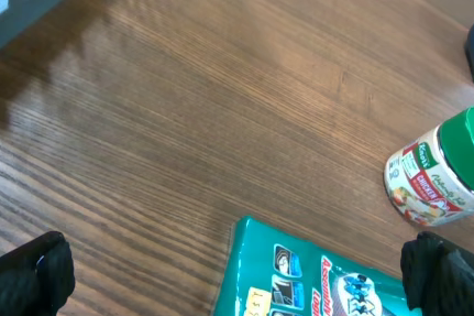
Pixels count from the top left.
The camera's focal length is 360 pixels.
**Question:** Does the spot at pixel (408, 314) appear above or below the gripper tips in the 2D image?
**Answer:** Below

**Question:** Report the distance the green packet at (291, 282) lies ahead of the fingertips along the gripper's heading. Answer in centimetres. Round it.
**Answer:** 7

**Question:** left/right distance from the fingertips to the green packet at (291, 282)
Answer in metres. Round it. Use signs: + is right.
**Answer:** 0.03

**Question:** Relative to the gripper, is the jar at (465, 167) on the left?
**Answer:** Nope

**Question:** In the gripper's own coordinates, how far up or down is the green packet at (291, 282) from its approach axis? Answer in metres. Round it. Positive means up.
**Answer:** -0.09

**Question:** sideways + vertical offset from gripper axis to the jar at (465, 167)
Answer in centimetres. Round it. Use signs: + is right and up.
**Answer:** (15, -6)

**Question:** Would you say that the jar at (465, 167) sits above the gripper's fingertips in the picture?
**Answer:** Yep

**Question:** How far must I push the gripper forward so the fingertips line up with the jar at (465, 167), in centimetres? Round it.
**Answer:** 13

